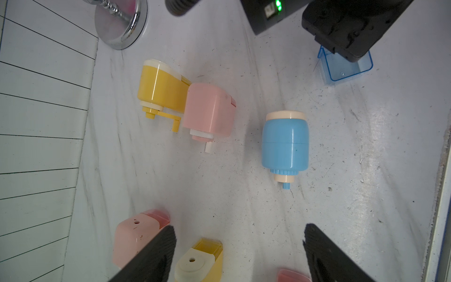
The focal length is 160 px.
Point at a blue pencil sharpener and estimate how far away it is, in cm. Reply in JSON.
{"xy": [285, 128], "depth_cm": 17.6}
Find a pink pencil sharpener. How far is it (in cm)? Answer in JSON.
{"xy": [137, 230], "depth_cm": 25.6}
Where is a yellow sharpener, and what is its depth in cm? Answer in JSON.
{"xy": [163, 85], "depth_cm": 25.1}
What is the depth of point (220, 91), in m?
0.218
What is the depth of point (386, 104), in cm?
21.4
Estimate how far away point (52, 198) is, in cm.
40.1
